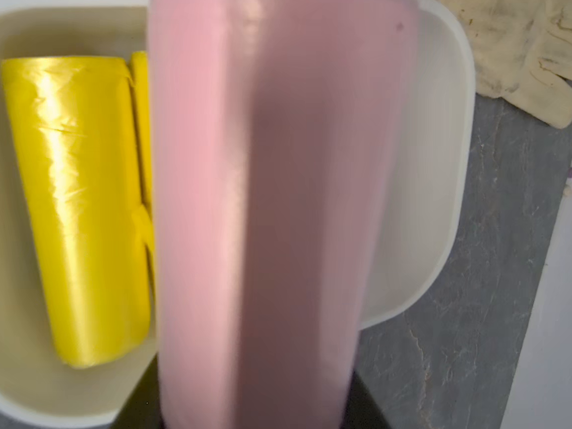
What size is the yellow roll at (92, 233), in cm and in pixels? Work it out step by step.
Real span ≈ 12.0 cm
Endpoints: (63, 57), (113, 359)
Span in the image = √((113 - 63)² + (359 - 57)²) = 306 px
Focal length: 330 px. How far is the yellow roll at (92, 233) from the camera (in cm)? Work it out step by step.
Distance = focal length × real span / span in the image = 330 × 12.0 / 306 = 12.9 cm
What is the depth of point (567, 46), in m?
0.274
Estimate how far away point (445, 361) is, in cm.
33.9
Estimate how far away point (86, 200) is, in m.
0.132
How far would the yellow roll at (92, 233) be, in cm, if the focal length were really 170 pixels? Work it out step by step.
Distance = focal length × real span / span in the image = 170 × 12.0 / 306 = 6.7 cm
